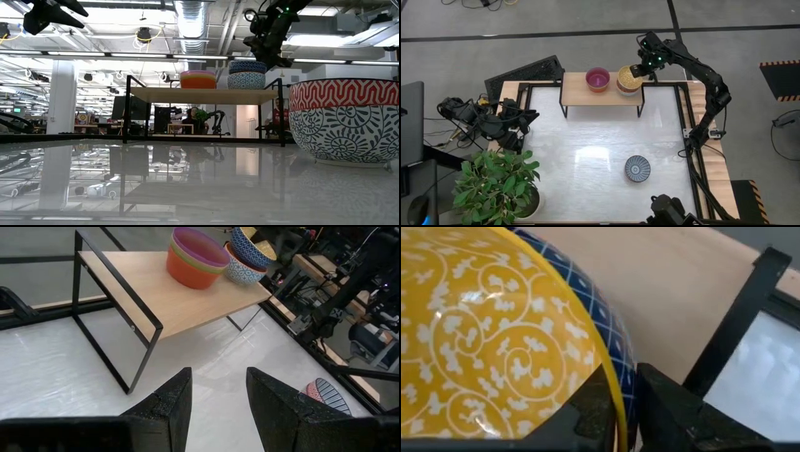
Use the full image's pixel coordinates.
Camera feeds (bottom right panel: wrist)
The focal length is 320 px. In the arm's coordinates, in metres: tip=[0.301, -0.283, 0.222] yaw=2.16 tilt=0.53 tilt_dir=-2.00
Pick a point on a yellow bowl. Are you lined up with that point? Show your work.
Yellow bowl: pixel (457, 340)
Spot straight below the gripper: (626, 375)
Error right in the picture ≈ -0.083 m
Error up in the picture ≈ 0.012 m
Picture right, in the arm's axes = (cos(yaw), sin(yaw)) = (cos(2.16), sin(2.16)) = (-0.556, 0.831)
Picture up, in the arm's axes = (-sin(yaw), cos(yaw)) = (-0.831, -0.556)
Move = error right × picture right + error up × picture up = -0.083 × (-0.556, 0.831) + 0.012 × (-0.831, -0.556) = (0.036, -0.076) m
Goal = tip + move = (0.301, -0.283) + (0.036, -0.076) = (0.337, -0.359) m
Length of the move = √(0.036² + (-0.076)²) = 0.084 m
Lined up (within 0.02 m)? 0.084 ≥ 0.02, so no
